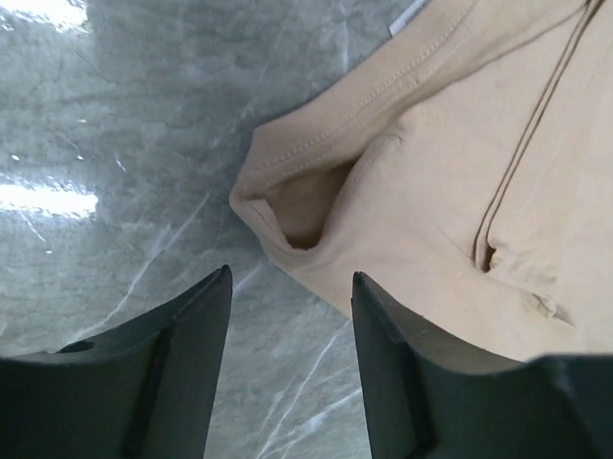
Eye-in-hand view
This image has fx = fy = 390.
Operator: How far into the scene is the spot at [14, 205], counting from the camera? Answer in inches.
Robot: 5.8 in
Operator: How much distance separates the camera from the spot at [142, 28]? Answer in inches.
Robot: 5.4 in
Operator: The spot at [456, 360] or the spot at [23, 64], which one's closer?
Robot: the spot at [456, 360]
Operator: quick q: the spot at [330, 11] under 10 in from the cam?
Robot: yes
